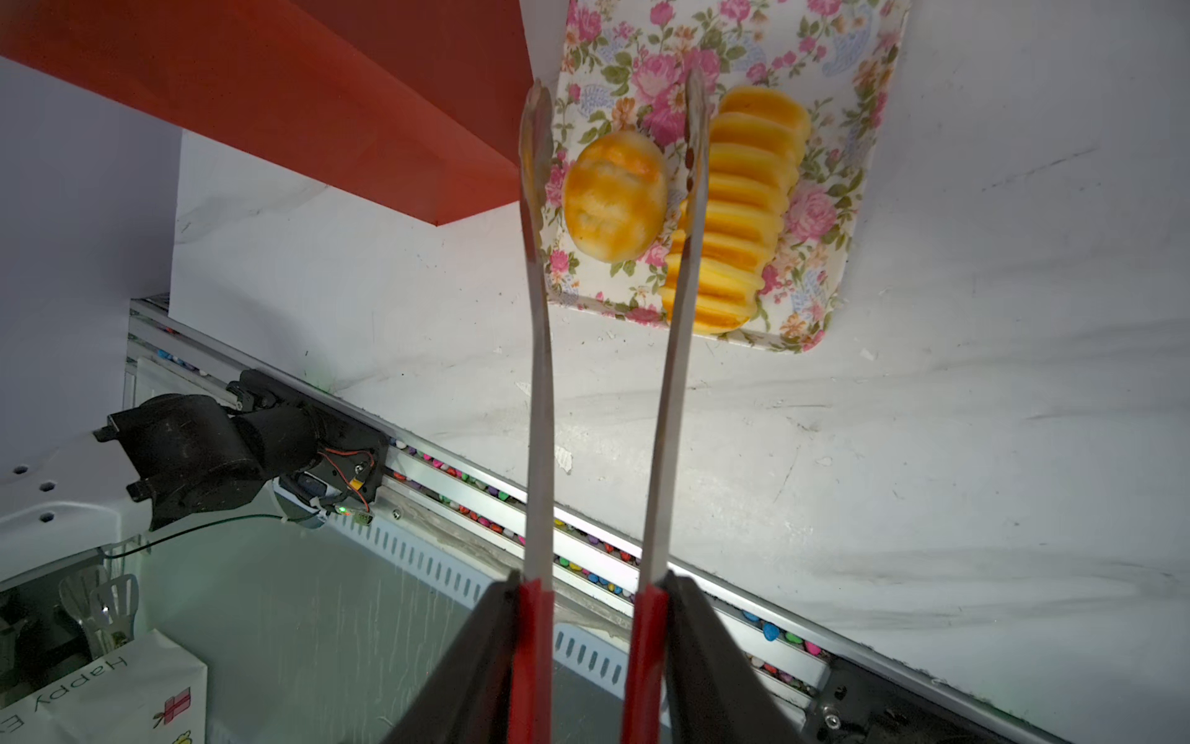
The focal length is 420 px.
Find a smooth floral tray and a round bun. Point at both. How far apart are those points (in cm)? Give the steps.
Smooth floral tray: pixel (864, 97), depth ~ 26.3 cm
Round bun: pixel (616, 193), depth ~ 27.0 cm
Gap in the image plane ~ 16.5 cm
Depth gap = 27.0 - 26.3 = 0.7 cm
Distance = sqrt(gap in the image plane**2 + depth gap**2) = sqrt(16.5**2 + 0.7**2) = 16.5 cm
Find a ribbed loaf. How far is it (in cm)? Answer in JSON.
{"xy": [741, 206], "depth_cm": 25.2}
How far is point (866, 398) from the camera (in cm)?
28.1
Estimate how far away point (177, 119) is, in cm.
18.9
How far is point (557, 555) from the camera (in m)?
0.38
